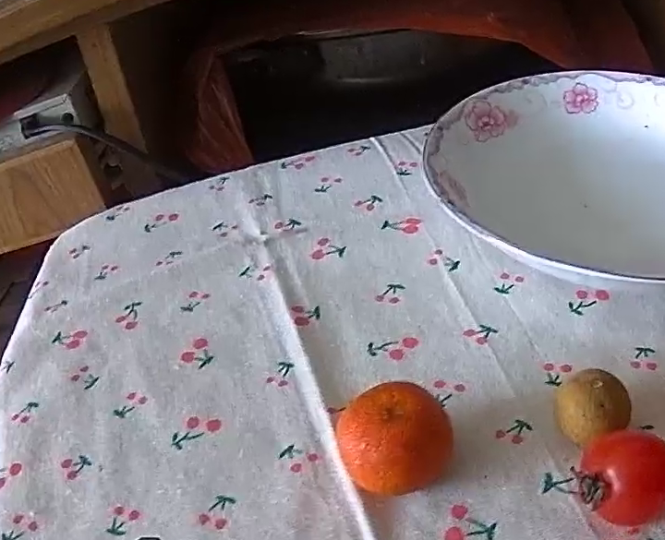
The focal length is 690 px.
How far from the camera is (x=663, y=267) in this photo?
0.254m

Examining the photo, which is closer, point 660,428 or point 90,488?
point 660,428

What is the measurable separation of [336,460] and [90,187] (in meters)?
0.234

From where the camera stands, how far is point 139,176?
1.397ft

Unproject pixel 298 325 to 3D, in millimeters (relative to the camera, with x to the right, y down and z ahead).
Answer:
(-13, 22, 271)

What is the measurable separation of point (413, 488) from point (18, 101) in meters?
0.358

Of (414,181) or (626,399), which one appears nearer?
(626,399)

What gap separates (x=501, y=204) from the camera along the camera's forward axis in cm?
29.8

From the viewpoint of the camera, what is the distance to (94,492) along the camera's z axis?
0.219 m

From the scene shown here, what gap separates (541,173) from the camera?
1.043 feet

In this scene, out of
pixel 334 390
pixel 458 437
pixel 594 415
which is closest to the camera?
pixel 594 415

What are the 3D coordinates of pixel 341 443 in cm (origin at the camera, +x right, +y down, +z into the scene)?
(0.2, 5.0, 19.5)

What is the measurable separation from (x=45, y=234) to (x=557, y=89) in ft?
0.983

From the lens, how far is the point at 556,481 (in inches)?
7.60

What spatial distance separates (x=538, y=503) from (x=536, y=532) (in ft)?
0.034

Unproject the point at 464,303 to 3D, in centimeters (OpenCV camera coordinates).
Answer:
(5.1, 1.3, 26.6)

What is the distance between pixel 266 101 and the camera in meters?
0.459

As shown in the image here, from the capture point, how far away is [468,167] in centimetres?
31.3

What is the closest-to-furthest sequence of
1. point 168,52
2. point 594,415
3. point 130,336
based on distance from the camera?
point 594,415, point 130,336, point 168,52

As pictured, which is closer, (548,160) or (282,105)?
(548,160)

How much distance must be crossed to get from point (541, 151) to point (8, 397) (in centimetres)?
27.3

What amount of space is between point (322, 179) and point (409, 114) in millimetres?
143

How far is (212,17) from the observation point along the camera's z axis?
47.2 cm
